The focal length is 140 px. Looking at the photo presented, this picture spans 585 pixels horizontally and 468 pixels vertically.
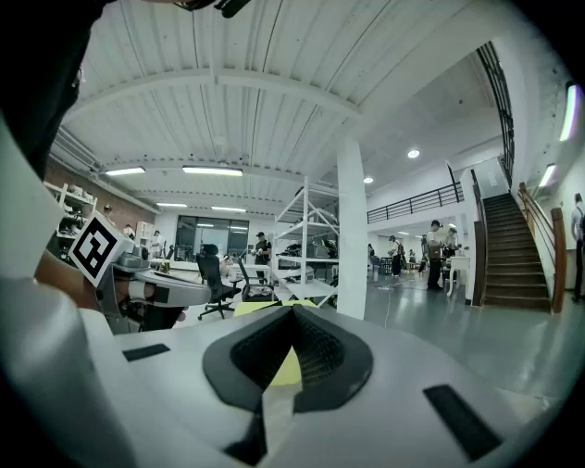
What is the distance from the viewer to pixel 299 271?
205.6 cm

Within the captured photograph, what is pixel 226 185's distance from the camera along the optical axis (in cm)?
381.3

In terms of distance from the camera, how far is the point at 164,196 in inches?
153.80

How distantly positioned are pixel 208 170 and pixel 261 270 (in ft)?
7.421

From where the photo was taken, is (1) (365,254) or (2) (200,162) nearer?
(1) (365,254)

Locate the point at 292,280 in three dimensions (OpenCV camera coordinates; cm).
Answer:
(0.7, 69.7, 203.7)

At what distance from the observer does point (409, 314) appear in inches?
55.52

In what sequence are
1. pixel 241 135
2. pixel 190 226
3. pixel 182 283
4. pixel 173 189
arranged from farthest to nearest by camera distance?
1. pixel 190 226
2. pixel 173 189
3. pixel 241 135
4. pixel 182 283

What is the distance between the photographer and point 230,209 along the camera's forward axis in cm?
502.7

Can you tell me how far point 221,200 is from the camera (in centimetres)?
465.2

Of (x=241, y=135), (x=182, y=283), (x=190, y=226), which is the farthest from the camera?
(x=190, y=226)

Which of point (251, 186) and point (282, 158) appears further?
point (251, 186)

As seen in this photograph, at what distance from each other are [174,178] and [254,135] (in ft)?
9.560

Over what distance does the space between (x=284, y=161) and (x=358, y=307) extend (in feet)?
9.324

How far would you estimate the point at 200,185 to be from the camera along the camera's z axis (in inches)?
146.57

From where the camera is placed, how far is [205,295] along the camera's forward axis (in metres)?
0.161

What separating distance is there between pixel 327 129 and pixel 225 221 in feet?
15.143

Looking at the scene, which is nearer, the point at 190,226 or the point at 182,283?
the point at 182,283

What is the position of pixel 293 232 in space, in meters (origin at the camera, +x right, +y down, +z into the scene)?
(0.023, -0.030, 2.292)

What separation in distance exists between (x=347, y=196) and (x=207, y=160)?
2.930 metres

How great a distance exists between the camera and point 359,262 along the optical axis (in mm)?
1436

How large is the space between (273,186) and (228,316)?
3.354 m

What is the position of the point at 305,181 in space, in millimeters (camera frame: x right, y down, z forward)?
(162, -637, 1625)
